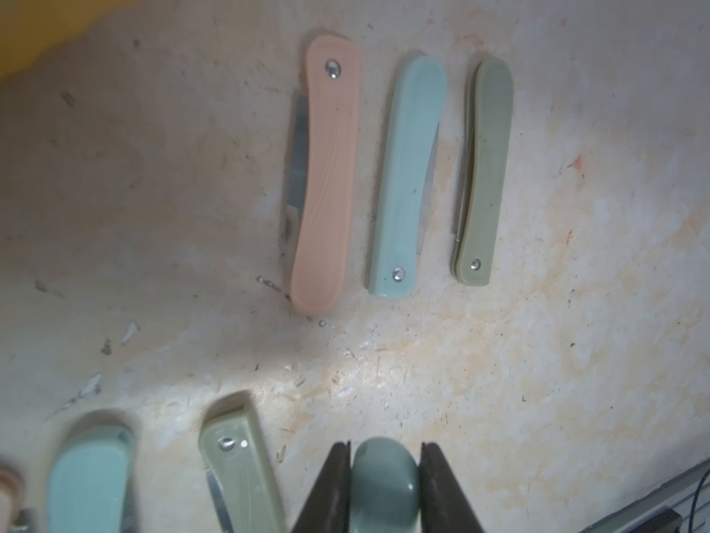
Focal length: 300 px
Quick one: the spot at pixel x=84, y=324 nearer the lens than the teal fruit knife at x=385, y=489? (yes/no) no
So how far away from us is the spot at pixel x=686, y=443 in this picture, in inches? around 11.5 in
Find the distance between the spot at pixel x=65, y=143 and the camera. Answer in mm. around 96 mm
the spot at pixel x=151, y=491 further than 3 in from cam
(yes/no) yes
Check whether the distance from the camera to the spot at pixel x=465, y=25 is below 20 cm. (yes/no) yes
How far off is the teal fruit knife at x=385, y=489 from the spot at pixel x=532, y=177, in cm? around 16.2 cm
